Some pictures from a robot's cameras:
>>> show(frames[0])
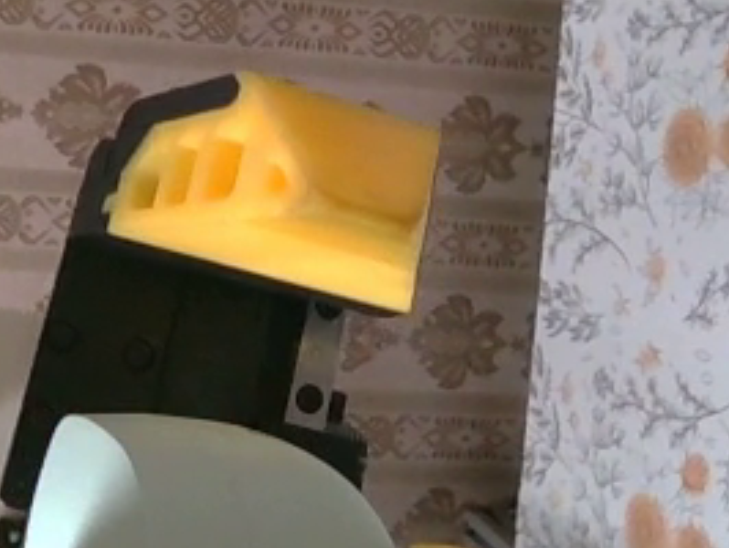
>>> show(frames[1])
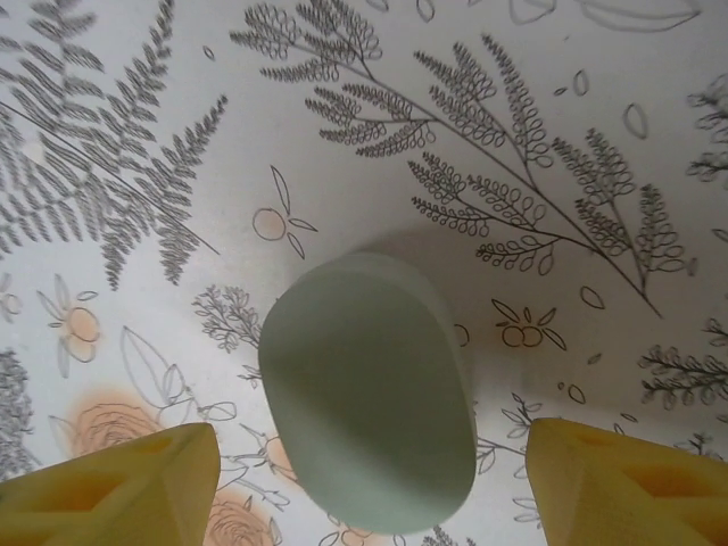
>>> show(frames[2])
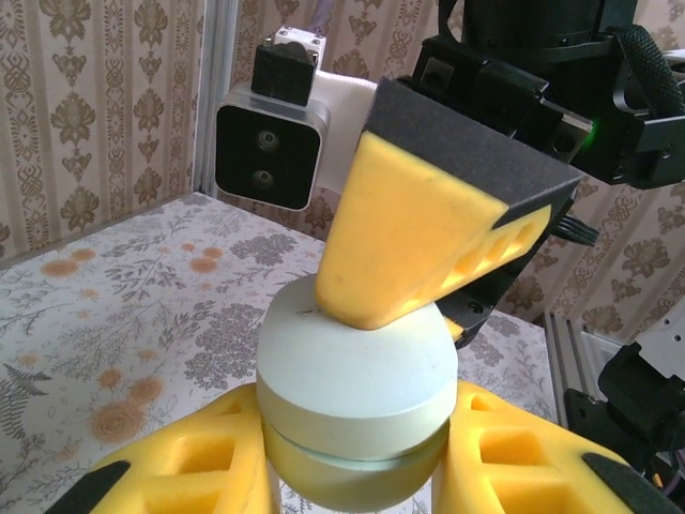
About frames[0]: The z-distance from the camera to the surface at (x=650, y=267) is 0.60 m.
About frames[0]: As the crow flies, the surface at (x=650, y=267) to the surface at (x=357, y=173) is 0.47 m.
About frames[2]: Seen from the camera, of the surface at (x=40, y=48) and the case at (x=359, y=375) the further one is the surface at (x=40, y=48).
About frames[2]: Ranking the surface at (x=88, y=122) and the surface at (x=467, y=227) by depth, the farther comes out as the surface at (x=88, y=122).
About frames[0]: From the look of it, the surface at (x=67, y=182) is 0.69 m from the camera.
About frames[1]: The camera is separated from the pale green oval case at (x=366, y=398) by 0.08 m.
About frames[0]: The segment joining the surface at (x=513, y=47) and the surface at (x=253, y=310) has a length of 0.59 m.
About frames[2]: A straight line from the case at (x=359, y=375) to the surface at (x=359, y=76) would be 0.72 m long.
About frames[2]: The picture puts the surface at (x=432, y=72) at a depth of 0.14 m.
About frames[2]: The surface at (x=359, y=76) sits 0.71 m from the camera.
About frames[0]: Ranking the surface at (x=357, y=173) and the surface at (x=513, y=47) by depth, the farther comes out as the surface at (x=513, y=47).
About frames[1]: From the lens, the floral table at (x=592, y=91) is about 0.09 m away.
